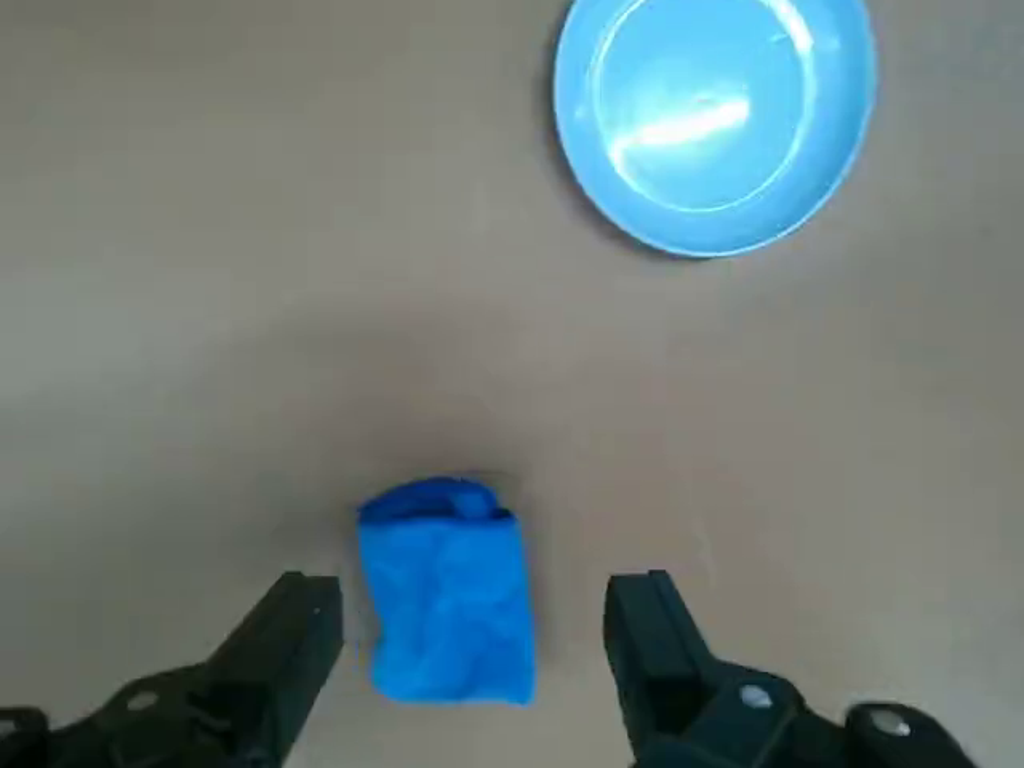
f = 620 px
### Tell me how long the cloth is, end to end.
Looks like 162 mm.

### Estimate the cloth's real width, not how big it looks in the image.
106 mm, roughly.

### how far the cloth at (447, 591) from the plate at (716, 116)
Somewhere around 354 mm.

